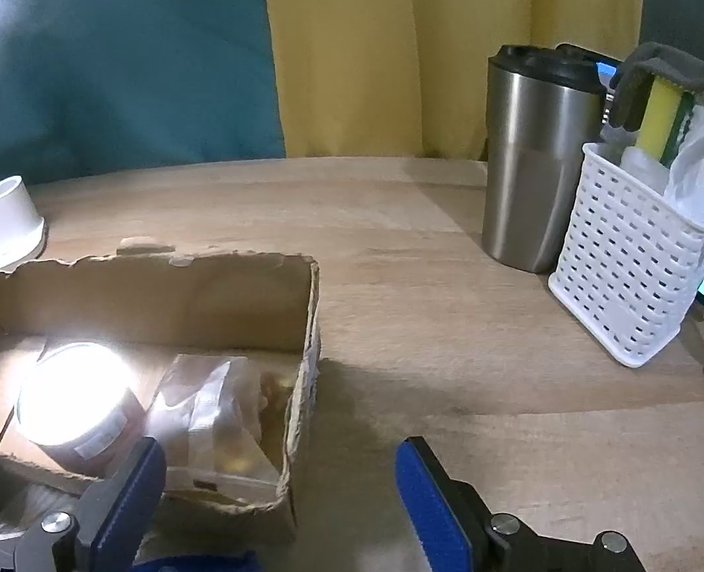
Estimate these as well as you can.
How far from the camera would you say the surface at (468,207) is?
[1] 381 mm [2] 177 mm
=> [1]
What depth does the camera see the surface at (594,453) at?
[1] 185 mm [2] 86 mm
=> [1]
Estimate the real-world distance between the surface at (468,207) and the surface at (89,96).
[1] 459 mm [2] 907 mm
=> [1]
